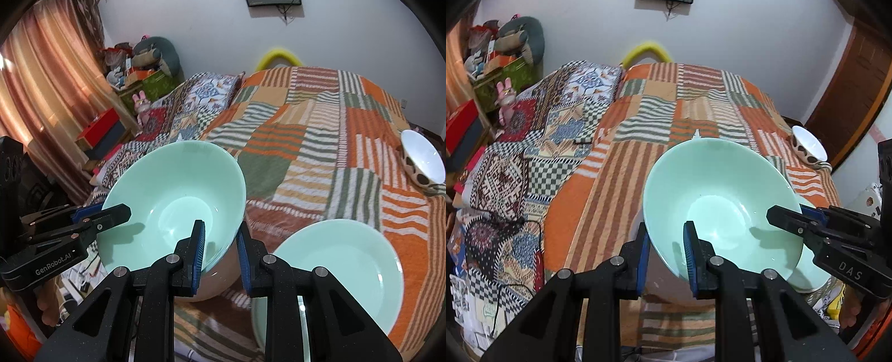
Camera distance of the large mint-green bowl at column 715, row 197? Give it in cm. Just the number. 16.3
From the camera, how far is pixel column 745, row 242? Give it in cm. Just the number. 14.7
how far between the large mint-green bowl at column 715, row 197 and pixel column 745, row 242
Give it in cm. Just the number. 5.2
Tell me the distance from the viewpoint to pixel column 537, row 150. Give it in cm. Just the number. 40.6
what is distance between pixel column 537, row 150 and pixel column 649, row 189
Give it in cm. Just the number. 47.5
